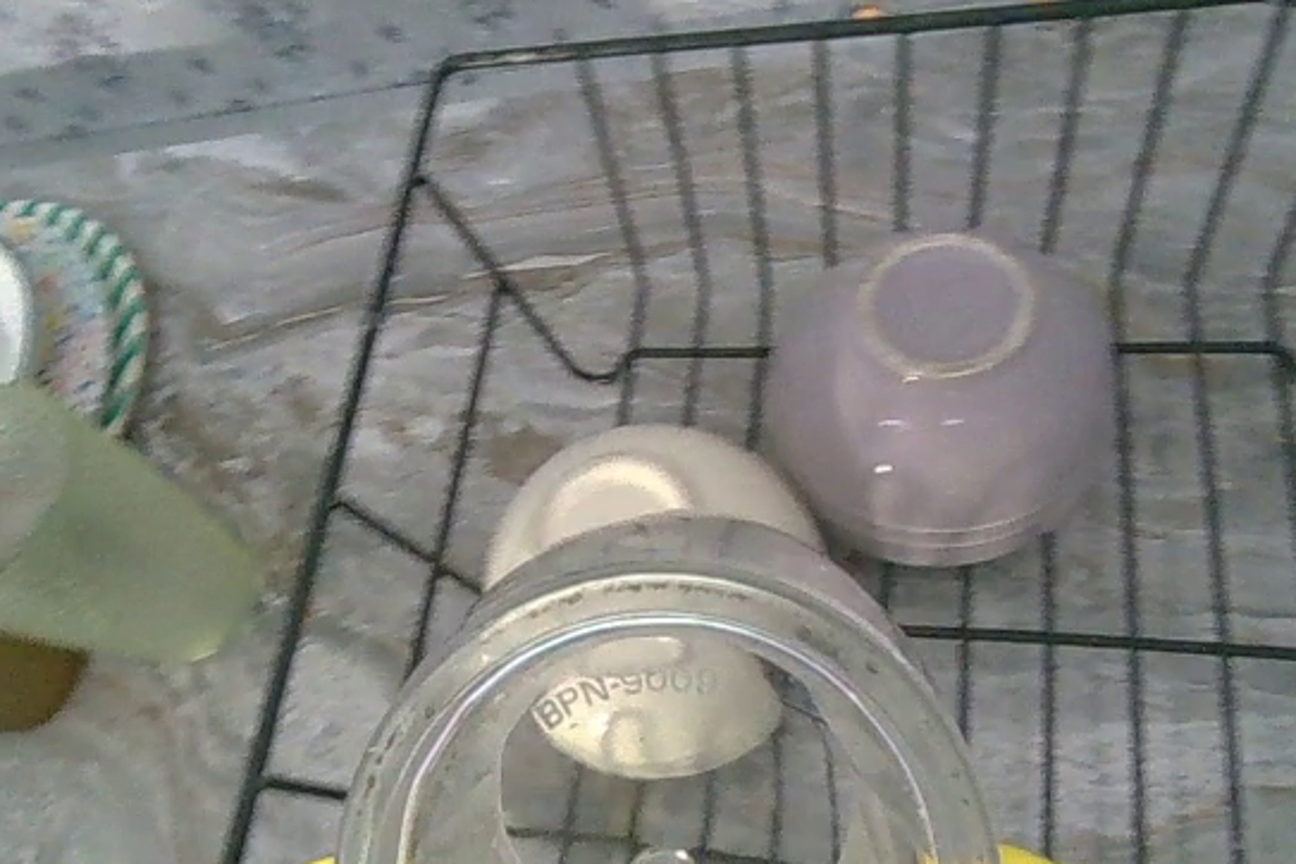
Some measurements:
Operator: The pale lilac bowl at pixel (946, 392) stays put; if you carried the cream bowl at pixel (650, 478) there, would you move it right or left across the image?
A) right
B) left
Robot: A
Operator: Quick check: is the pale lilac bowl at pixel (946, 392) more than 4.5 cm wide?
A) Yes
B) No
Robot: A
